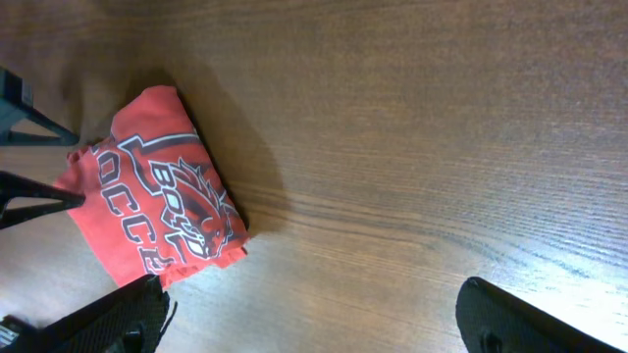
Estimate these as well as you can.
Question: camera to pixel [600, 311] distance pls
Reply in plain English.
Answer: In this image, the depth of pixel [600, 311] is roughly 20.9 cm.

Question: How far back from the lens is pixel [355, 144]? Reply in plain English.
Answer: From the viewpoint of this photo, pixel [355, 144] is 24.8 cm away.

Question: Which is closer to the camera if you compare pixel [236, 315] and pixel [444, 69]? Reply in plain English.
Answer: In this photo, of pixel [236, 315] and pixel [444, 69], the one closer to the camera is pixel [444, 69].

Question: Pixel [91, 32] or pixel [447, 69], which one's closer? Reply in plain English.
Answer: Comparing pixel [447, 69] and pixel [91, 32], the smaller distance from the camera belongs to pixel [447, 69].

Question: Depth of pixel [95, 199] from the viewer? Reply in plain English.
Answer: The distance from the camera to pixel [95, 199] is 32.7 cm.

